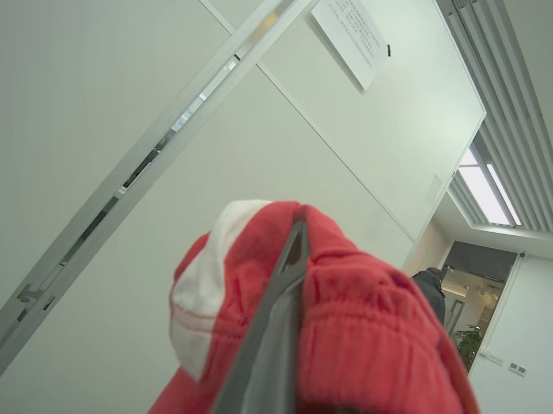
**Question:** Camera-to-spot at pixel (148, 188) range? Tell me briefly.
**Answer:** Roughly 70.3cm from the viewpoint.

**Question:** Compute the norm of the vector from the spot at pixel (480, 224) to the printed sheet at pixel (354, 38). Tell me briefly.
**Answer:** Approximately 366.1cm.

**Question:** please estimate depth for the spot at pixel (36, 153)
Tell me briefly.
**Answer:** 59.8cm or so.

**Question:** Find the distance between the printed sheet at pixel (354, 38) and the camera. Tell me briefly.
**Answer:** 92.9cm.

**Question:** For my depth test, please say which of the spot at pixel (156, 357) and the spot at pixel (19, 43) is the farther object. Tell me briefly.
**Answer:** The spot at pixel (156, 357), I'd say.

